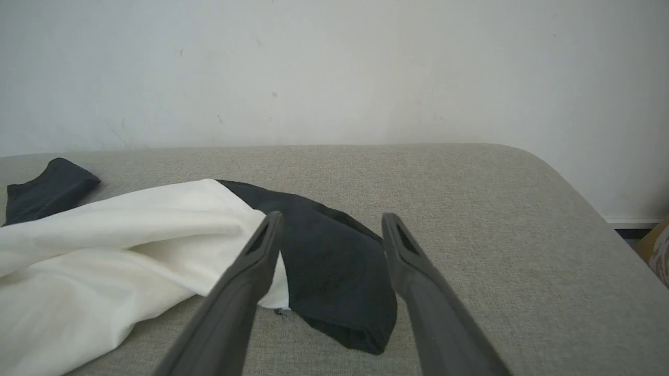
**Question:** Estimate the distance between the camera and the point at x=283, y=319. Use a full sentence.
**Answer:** The point at x=283, y=319 has a depth from the camera of 191 millimetres.

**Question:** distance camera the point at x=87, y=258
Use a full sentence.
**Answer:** The z-distance from the camera to the point at x=87, y=258 is 188 millimetres.

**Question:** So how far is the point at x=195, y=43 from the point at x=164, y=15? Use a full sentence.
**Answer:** The Euclidean distance from the point at x=195, y=43 to the point at x=164, y=15 measures 58 millimetres.

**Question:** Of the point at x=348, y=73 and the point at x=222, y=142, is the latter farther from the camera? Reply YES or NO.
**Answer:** YES

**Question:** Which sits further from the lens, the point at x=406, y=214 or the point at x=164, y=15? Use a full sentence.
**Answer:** Of the point at x=164, y=15 and the point at x=406, y=214, the more distant from the viewpoint is the point at x=164, y=15.

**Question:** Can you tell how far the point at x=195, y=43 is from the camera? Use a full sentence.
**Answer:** The distance between the lens and the point at x=195, y=43 is 431 millimetres.

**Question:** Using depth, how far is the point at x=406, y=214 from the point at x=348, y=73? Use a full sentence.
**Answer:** Going straight from the point at x=406, y=214 to the point at x=348, y=73 covers 291 millimetres.

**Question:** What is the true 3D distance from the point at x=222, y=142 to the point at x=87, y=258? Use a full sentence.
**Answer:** Going straight from the point at x=222, y=142 to the point at x=87, y=258 covers 405 millimetres.

